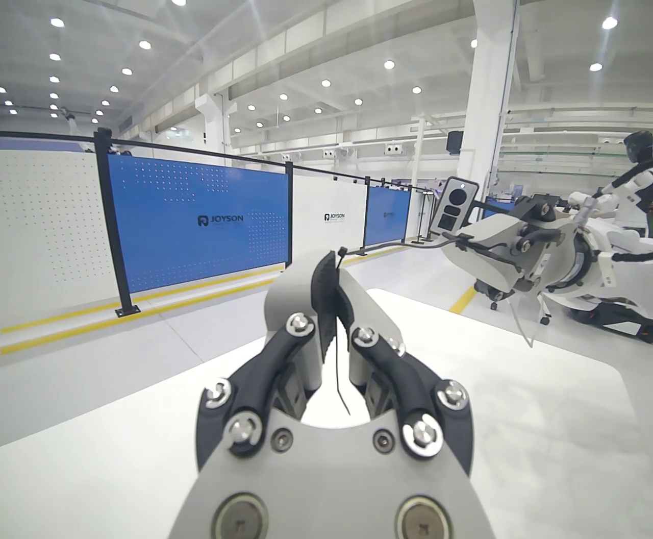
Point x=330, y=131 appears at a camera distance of 5.71 m.
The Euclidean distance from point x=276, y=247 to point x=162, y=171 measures 1.14 m.
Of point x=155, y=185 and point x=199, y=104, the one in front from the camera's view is point x=155, y=185.
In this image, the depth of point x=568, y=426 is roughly 0.31 m.
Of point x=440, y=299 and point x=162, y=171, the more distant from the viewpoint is point x=440, y=299.
